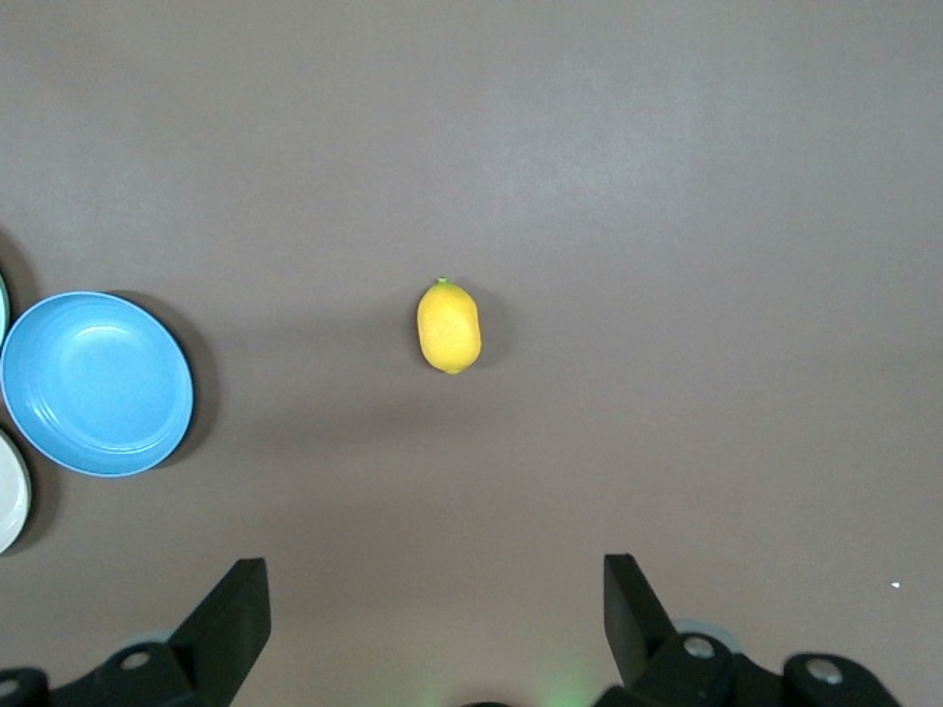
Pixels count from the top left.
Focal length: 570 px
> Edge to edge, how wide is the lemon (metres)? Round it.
0.06 m
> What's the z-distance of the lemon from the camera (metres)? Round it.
0.54 m
